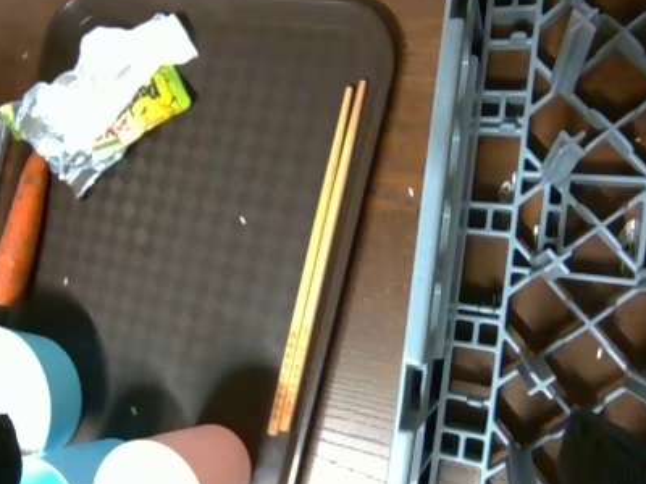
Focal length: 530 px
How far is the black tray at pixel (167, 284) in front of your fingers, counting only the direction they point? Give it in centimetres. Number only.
28.1
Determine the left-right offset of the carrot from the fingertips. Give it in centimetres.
22.7 left
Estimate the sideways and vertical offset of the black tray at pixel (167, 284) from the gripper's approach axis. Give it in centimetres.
9.7 left / 10.7 down
